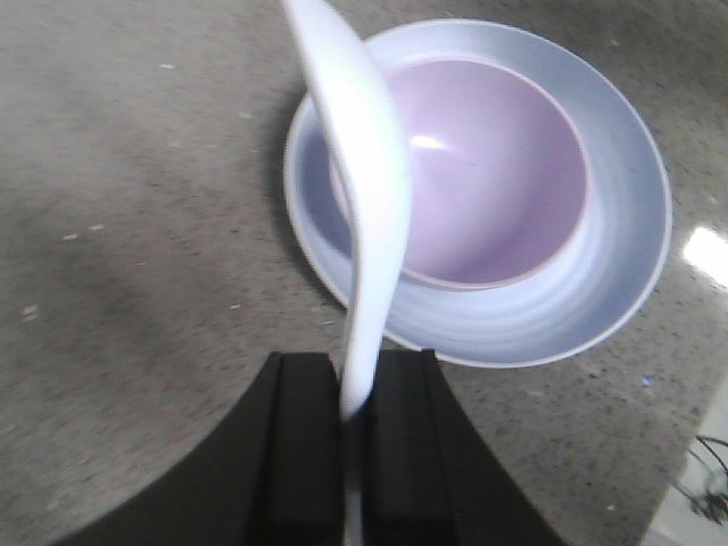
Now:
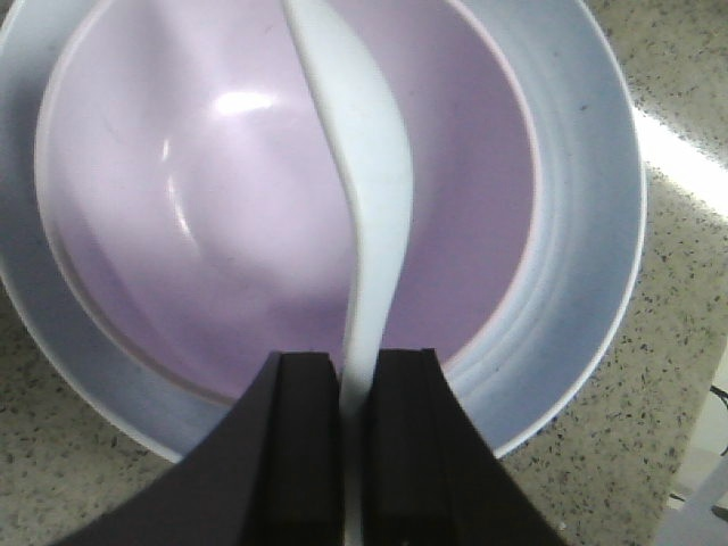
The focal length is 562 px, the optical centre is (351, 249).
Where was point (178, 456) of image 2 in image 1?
hidden
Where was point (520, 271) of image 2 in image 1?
[577, 235]
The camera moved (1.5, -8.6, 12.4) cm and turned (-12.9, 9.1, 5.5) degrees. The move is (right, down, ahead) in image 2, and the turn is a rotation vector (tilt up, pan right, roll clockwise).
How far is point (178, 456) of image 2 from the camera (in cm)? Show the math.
Match in image 1: hidden, so can't triangulate
Depth by eye: about 16.9 cm
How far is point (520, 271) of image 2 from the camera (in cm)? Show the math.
Match in image 1: (577, 235)
Lens distortion: small
Without the rotation = (577, 235) rotated by (12.9, -9.1, -5.5) degrees = (476, 92)
Parallax in y = 92 - 271 = -179 px
Pixels from centre = 92 - 249 = -157 px
Depth = (focal length * move down - pixels from centre * move ahead) / parallax = (562 * (-8.6) - (-157) * 12.4) / (-179) = (-4833.2 - (-1946.8)) / (-179) = -2886.4 / (-179) = 16.1 cm
